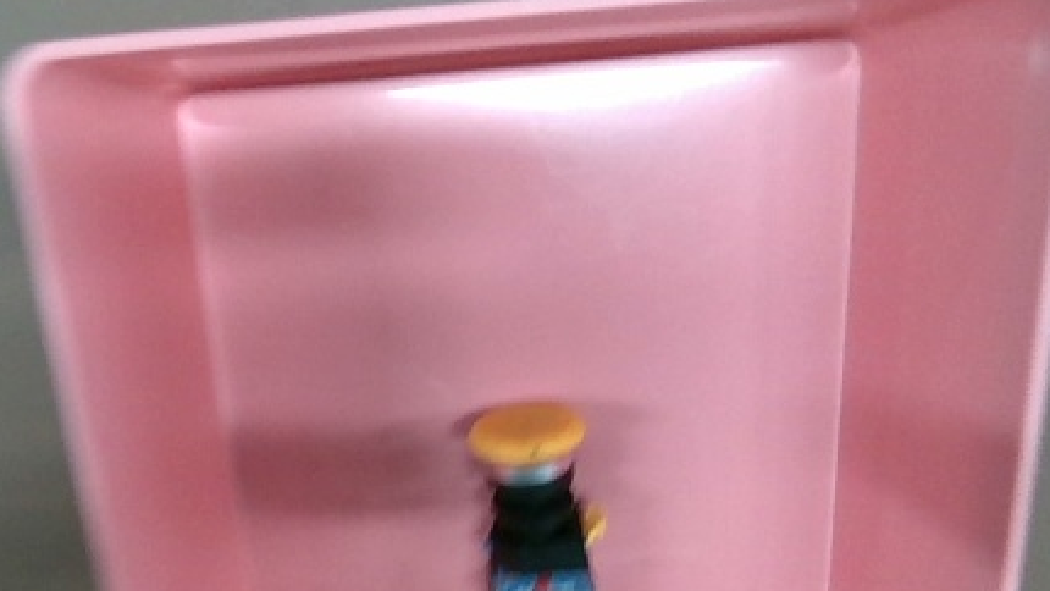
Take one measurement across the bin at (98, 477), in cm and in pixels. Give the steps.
Physical size ~ 25.1 cm
Opposite edges: (91, 536), (1035, 450)
Size in pixels = sqrt((1035 - 91)**2 + (536 - 450)**2) = 948 px
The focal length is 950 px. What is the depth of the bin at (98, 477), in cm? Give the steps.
Distance from the camera = focal length * physical size / size in pixels = 950 * 25.1 / 948 = 25.2 cm
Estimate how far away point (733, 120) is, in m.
0.31
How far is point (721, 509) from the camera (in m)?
0.35
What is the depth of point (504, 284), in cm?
32.8
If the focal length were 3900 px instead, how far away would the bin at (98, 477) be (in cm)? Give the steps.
Distance from the camera = focal length * physical size / size in pixels = 3900 * 25.1 / 948 = 103.3 cm
